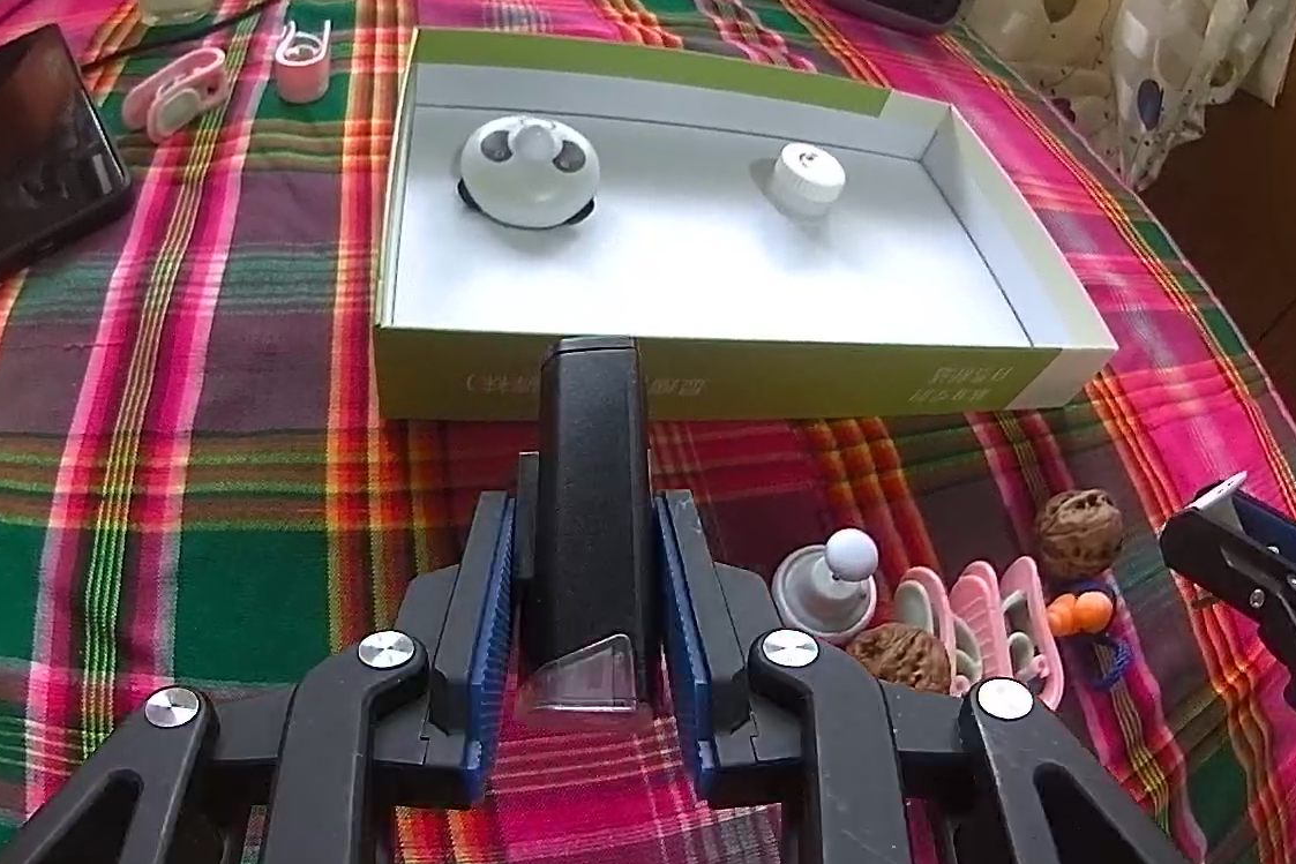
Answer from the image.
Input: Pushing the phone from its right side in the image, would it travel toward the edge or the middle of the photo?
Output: the edge
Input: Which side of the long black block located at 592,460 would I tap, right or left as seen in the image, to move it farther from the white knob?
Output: right
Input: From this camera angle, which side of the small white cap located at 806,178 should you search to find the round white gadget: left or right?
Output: left
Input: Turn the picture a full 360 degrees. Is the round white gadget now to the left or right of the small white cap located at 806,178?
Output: left
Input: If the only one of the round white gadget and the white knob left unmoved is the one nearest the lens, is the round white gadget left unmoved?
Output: no
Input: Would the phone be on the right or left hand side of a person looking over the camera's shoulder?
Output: left
